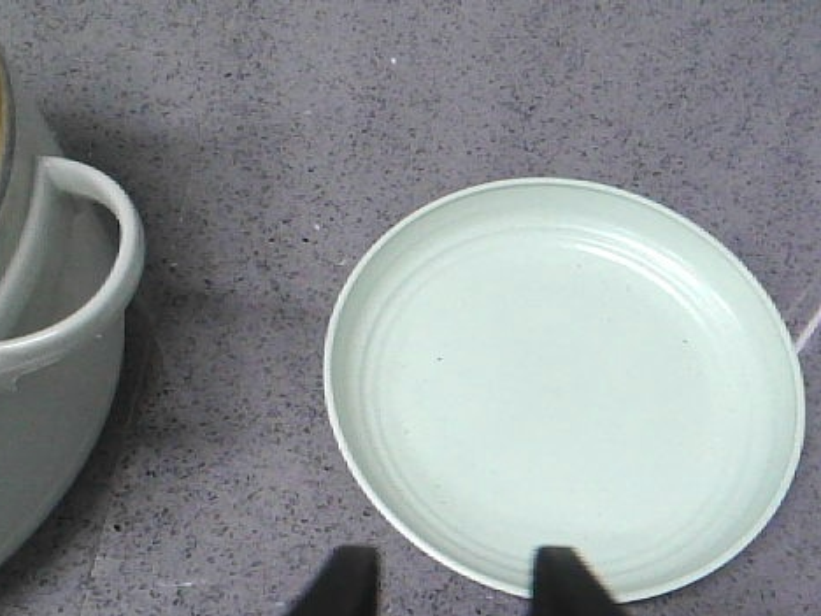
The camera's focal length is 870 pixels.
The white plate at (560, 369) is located 27.6 centimetres from the end effector's fingertips.
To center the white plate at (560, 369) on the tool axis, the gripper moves 4.8 centimetres right and 5.8 centimetres down.
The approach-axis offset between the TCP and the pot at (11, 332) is 14.5 centimetres.
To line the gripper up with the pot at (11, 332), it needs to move 12.9 centimetres left.
